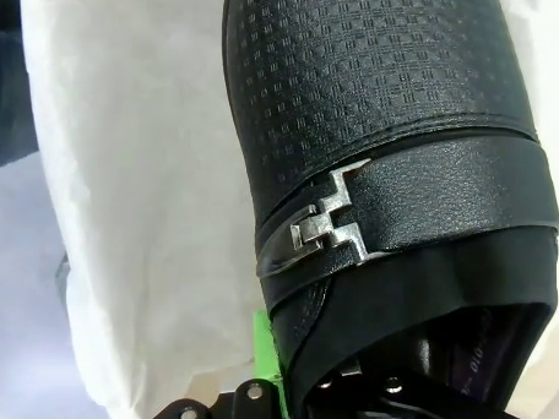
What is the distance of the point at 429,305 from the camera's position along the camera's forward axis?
3.52 inches

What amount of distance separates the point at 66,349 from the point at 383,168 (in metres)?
1.50

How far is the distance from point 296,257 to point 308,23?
58 mm

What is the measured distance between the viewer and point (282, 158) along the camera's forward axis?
0.357ft

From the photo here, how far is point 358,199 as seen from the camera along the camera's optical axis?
95 mm

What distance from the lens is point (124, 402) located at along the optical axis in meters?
0.20

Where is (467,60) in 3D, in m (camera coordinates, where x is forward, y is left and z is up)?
(0.098, -0.046, 0.036)

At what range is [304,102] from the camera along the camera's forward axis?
0.344 ft

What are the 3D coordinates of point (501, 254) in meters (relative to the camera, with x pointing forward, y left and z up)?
(0.089, -0.049, -0.010)

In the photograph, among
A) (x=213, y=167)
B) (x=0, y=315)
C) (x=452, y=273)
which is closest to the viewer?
(x=452, y=273)

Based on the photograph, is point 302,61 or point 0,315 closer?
point 302,61

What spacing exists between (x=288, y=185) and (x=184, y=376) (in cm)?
20.4

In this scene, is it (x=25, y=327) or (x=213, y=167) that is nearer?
(x=213, y=167)

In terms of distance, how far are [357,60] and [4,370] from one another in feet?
5.62

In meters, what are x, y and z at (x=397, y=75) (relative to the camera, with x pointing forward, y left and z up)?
(0.098, -0.028, 0.031)

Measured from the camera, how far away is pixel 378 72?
0.323 ft

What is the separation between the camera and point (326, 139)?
10.1cm

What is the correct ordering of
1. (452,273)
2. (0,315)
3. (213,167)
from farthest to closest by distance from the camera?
1. (0,315)
2. (213,167)
3. (452,273)

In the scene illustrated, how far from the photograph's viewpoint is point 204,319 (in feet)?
0.90

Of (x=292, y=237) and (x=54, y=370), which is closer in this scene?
(x=292, y=237)

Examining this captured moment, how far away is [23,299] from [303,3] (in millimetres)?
1448

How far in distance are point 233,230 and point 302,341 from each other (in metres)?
0.18

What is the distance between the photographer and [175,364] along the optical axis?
26.0cm
